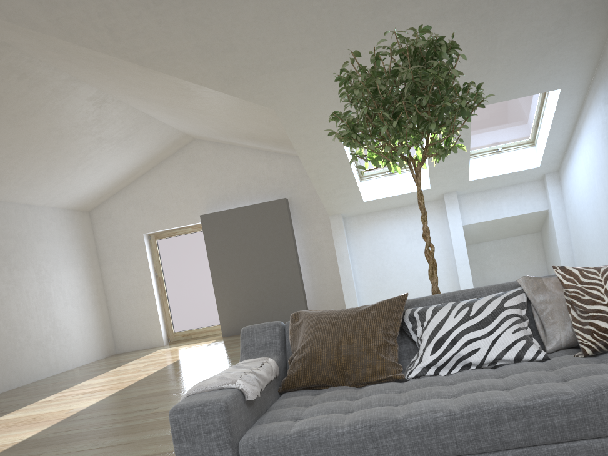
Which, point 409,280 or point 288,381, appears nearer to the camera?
point 288,381

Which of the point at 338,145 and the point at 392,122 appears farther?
the point at 338,145

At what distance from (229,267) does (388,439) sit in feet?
28.2

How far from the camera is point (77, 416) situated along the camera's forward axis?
194 inches

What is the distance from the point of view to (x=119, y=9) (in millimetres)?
5099

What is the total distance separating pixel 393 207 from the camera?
894 centimetres

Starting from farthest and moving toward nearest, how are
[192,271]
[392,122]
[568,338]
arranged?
[192,271], [392,122], [568,338]

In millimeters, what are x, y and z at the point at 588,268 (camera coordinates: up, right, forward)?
(-150, 1081, 2028)

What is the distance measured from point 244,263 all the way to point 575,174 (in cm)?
559

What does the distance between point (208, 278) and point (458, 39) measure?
668 cm

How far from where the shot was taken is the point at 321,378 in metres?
2.21

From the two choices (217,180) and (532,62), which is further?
(217,180)

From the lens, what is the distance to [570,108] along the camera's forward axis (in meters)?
6.90

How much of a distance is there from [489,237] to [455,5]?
16.1 feet

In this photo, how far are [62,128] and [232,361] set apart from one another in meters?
3.99

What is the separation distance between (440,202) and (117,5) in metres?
5.52

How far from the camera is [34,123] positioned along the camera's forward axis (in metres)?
7.46

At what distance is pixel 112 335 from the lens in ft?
35.4

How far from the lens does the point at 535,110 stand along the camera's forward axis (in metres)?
7.53

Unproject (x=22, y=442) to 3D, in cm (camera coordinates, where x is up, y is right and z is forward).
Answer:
(-164, -215, 429)

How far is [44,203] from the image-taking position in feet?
31.7

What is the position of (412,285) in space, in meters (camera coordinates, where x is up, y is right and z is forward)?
(-0.93, 1.75, 8.86)

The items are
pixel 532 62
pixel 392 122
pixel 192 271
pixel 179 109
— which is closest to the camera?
pixel 392 122
